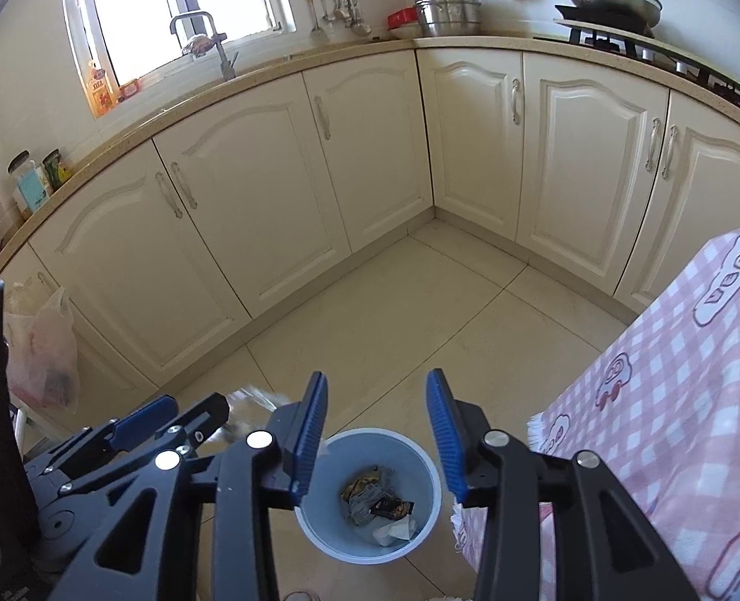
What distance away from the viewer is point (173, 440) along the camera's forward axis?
0.101m

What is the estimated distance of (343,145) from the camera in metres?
0.896

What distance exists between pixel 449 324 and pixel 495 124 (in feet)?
2.149

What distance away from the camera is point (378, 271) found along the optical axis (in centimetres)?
119.7

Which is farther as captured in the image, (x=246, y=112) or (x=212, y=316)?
(x=212, y=316)

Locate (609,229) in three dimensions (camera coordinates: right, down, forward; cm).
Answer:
(68.3, -20.4, 69.6)

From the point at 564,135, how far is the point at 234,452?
93.9cm

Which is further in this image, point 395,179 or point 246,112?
point 395,179

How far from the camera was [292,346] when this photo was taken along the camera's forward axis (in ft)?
3.349

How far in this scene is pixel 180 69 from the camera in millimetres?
848

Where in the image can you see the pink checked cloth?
(679, 418)

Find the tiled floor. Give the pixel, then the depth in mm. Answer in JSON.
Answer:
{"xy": [398, 316], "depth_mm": 1030}

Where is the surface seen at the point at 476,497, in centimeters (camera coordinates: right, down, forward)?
(2.6, 4.9, 6.4)

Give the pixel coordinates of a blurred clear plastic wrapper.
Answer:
(252, 403)

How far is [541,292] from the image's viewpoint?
0.978 metres

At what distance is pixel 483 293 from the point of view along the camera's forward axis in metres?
1.026

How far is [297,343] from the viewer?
3.372 ft

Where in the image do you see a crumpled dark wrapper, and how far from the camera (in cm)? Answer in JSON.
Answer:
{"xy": [372, 495], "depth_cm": 60.7}

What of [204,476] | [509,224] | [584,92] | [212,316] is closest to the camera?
[204,476]

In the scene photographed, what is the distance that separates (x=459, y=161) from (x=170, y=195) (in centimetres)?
94.8

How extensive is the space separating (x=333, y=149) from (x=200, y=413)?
90.7 cm

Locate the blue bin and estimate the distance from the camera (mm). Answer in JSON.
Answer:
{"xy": [426, 531], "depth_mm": 382}
